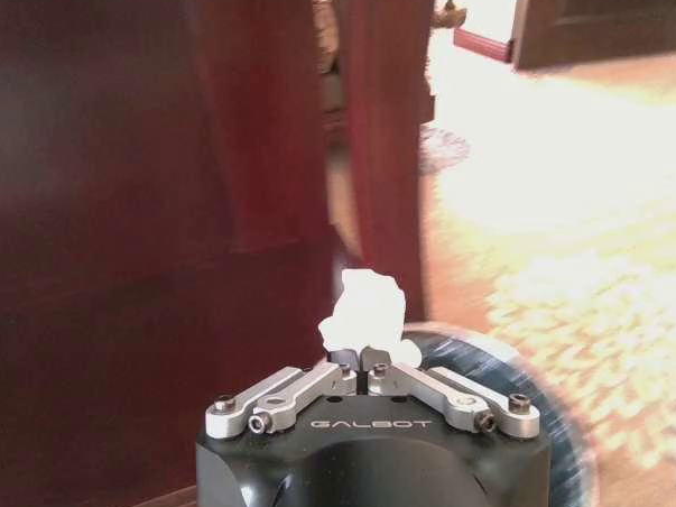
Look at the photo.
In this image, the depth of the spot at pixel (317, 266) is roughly 79.7 centimetres.
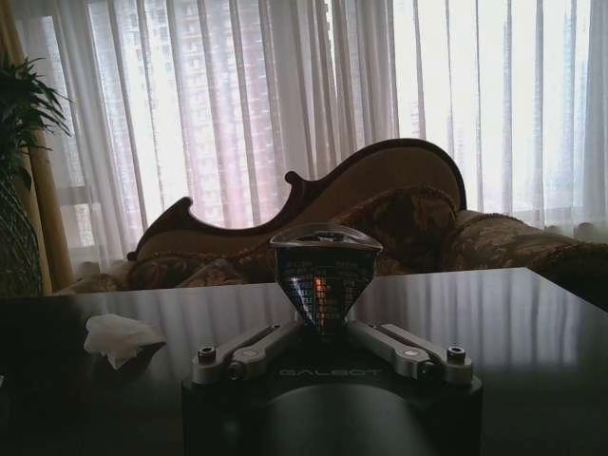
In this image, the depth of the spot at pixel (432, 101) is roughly 228.7 centimetres.
